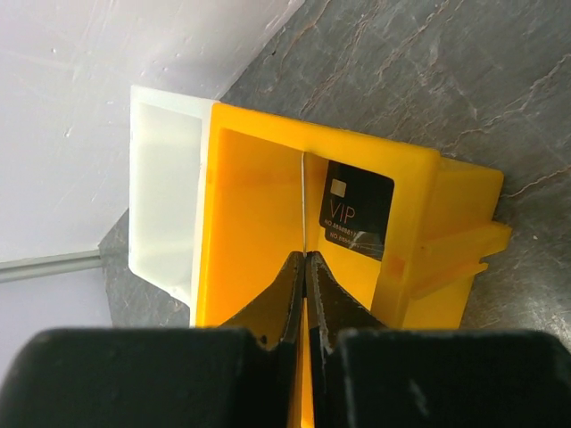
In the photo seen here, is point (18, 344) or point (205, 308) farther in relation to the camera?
point (18, 344)

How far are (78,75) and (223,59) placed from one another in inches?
3.95

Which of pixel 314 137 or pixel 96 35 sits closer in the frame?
pixel 314 137

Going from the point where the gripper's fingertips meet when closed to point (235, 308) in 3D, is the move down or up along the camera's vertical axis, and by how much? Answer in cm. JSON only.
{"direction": "down", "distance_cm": 3.6}

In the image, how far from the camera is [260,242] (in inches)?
8.50

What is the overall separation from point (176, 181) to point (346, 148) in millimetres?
208

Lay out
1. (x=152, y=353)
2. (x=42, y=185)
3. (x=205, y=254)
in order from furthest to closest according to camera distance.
(x=42, y=185)
(x=205, y=254)
(x=152, y=353)

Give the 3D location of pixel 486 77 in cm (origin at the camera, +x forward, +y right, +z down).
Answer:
(16.1, 8.7, -5.9)

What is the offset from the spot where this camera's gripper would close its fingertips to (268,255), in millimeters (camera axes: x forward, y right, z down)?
(74, -17, 6)

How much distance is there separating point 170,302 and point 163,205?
196 mm

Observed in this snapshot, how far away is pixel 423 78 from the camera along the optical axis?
0.605 ft

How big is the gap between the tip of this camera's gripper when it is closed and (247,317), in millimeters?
66

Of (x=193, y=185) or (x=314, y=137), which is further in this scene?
(x=193, y=185)

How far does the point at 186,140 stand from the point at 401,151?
21.9 cm

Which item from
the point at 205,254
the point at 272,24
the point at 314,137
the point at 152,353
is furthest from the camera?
the point at 272,24

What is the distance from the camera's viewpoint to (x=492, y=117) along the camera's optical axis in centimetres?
16.0

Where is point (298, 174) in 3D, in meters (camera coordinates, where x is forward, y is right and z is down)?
(0.215, 0.008, -0.022)

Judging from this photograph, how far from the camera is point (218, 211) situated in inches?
7.66

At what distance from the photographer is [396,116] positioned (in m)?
0.198

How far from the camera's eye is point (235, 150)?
18.9 centimetres

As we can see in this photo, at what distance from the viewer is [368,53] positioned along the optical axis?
20.9 cm

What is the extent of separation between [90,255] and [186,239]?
0.520m

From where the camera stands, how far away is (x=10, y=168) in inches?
14.61

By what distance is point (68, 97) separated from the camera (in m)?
0.294

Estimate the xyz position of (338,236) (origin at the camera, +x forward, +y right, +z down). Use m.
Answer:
(0.225, 0.031, 0.013)

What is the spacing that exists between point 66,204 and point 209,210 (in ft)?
1.236

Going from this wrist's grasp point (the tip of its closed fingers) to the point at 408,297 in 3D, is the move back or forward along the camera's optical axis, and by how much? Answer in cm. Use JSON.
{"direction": "back", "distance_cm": 3.4}
